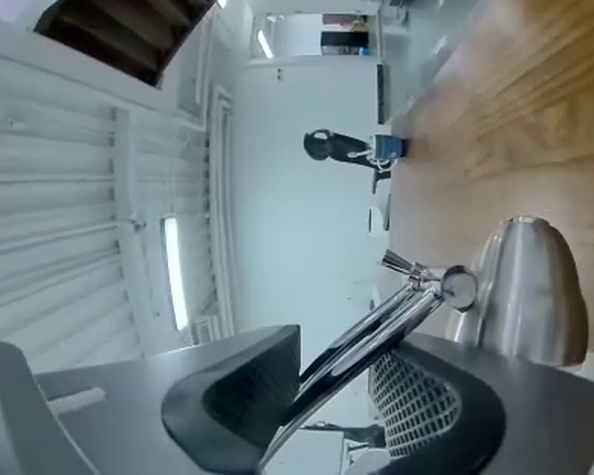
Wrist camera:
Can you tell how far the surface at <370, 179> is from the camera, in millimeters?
That's 2715 millimeters.
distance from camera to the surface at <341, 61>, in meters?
Depth: 2.441 meters.
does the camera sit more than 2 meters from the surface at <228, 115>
Yes
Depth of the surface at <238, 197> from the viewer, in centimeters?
307.3 centimeters.
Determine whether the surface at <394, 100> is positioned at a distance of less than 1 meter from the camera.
No
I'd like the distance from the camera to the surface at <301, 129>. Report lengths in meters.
Looks like 2.734 meters.
